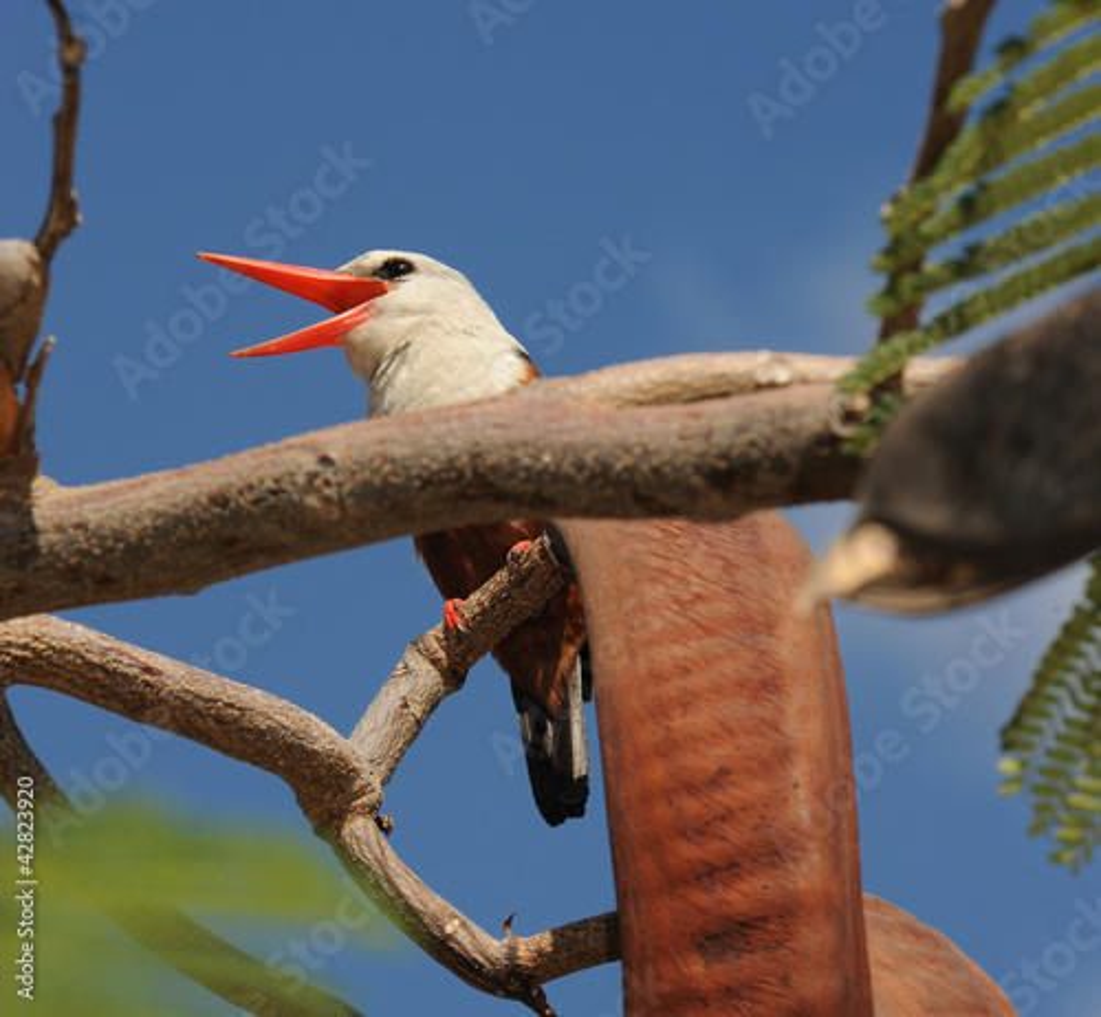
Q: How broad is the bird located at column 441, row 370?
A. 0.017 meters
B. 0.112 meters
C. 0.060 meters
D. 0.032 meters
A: C
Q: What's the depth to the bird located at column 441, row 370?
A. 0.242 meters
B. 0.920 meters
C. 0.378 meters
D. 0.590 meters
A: D
